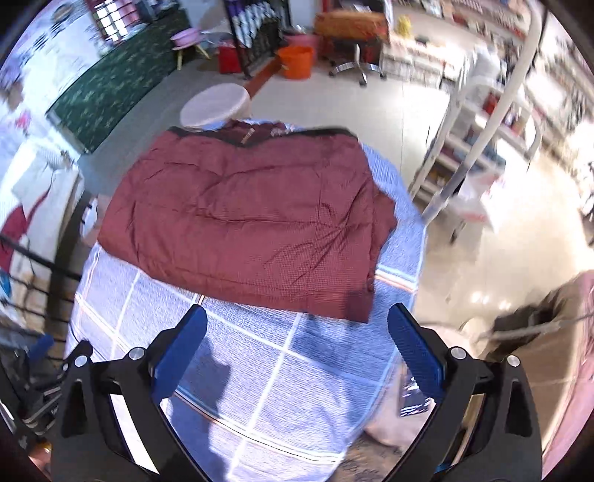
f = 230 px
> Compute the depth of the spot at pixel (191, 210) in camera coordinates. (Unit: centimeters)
I'd estimate 30.7 cm.
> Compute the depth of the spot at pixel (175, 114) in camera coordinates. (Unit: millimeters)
1322 mm, roughly.
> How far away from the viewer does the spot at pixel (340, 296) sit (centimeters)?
25.3 cm.
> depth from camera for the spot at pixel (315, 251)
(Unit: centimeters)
Close to 26.5 cm.
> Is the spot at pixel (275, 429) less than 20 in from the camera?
Yep.
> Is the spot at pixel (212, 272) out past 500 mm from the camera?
Nope.
